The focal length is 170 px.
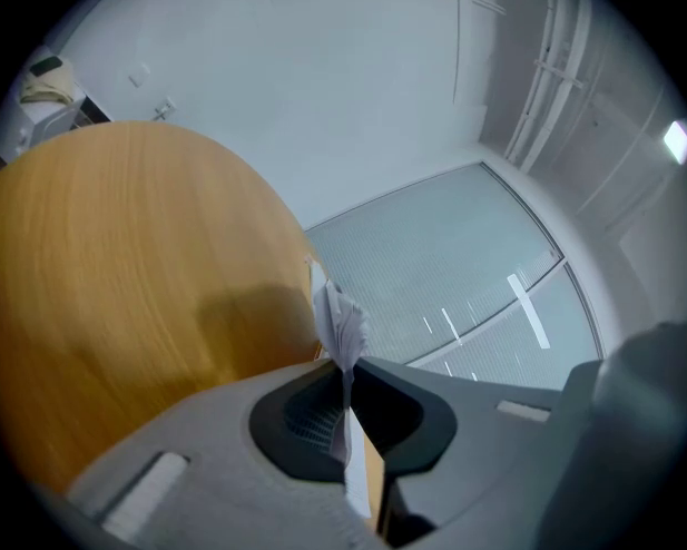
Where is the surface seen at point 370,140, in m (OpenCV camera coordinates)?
(0.193, -0.974, 1.022)

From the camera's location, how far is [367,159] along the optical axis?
1151 millimetres

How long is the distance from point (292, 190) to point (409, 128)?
102.8cm

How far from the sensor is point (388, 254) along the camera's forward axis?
3.422 feet

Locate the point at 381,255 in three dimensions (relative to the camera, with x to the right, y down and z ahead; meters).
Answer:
(0.241, -0.125, 1.050)

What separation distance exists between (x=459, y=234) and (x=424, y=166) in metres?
0.724

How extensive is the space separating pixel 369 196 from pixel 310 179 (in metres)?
0.463

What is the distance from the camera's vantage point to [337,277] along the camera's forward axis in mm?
1059

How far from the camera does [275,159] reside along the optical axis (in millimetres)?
914

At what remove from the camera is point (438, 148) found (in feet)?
4.034

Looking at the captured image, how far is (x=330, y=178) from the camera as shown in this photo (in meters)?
1.190

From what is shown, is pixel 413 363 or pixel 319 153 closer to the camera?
pixel 413 363

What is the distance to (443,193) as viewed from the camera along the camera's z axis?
1126mm

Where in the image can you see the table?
(125, 272)

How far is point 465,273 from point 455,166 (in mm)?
1036

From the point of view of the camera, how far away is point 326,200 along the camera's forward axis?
1303 millimetres

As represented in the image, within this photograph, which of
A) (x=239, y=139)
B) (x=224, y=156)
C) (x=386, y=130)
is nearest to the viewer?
(x=224, y=156)

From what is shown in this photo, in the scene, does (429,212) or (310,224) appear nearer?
(429,212)
